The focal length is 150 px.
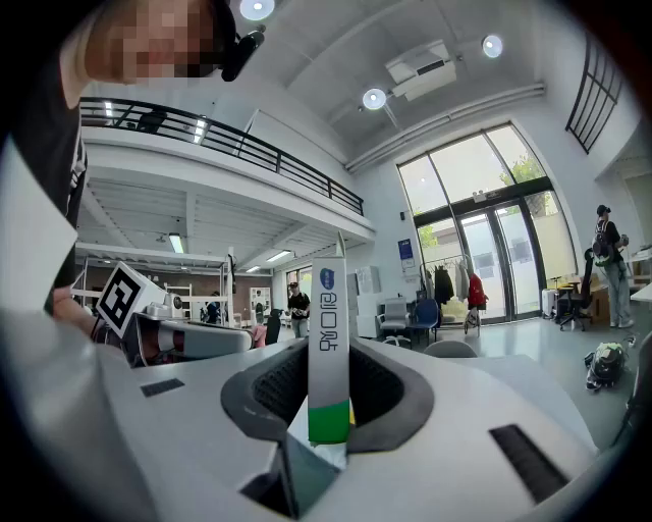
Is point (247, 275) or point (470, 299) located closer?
point (470, 299)

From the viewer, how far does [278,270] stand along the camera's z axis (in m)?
6.18

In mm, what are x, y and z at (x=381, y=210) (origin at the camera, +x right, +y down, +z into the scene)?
(1434, -1438, 3962)

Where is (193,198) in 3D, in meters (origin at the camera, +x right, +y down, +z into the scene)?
(-2.052, -0.978, 1.769)

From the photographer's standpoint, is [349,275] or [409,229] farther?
[349,275]

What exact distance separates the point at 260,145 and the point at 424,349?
4.72 m

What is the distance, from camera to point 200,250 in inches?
149.45

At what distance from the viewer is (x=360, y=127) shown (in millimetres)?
3849

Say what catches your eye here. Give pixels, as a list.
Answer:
- carton (328, 348)

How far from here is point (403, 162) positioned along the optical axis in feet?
12.57

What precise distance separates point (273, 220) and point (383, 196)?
117.88 inches

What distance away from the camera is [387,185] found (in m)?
3.89

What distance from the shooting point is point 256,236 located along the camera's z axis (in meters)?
3.57

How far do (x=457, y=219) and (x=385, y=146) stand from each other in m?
2.77

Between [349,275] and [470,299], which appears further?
[349,275]

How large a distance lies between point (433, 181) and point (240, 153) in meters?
4.39

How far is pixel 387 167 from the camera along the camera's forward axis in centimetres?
392.2

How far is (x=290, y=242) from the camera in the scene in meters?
4.25
